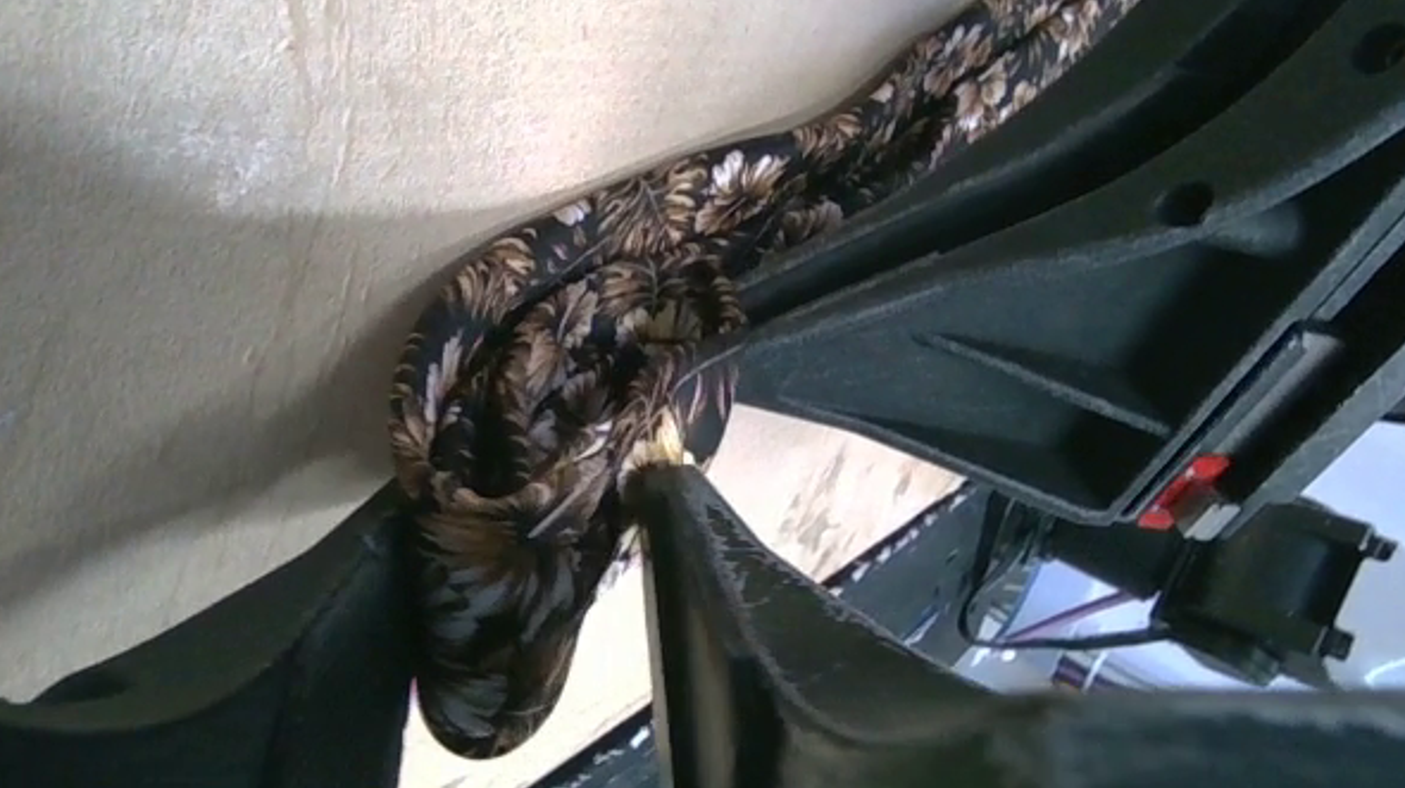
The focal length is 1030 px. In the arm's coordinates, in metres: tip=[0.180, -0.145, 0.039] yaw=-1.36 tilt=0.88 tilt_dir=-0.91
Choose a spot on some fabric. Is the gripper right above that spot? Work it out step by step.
Fabric: pixel (553, 394)
Spot straight below the gripper: (554, 487)
Offset right in the picture ~ 0.011 m
Offset up in the picture ~ 0.006 m
Picture right, in the arm's axes = (cos(yaw), sin(yaw)) = (cos(-1.36), sin(-1.36)) = (0.209, -0.978)
Picture up, in the arm's axes = (-sin(yaw), cos(yaw)) = (0.978, 0.209)
Move = offset right * picture right + offset up * picture up = 0.011 * (0.209, -0.978) + 0.006 * (0.978, 0.209) = (0.008, -0.010) m
New position = tip + move = (0.180, -0.145) + (0.008, -0.010) = (0.188, -0.155) m
Distance to move = sqrt(0.008**2 + (-0.010)**2) = 0.013 m
Lined up (within 0.02 m)? 0.013 < 0.02, so yes
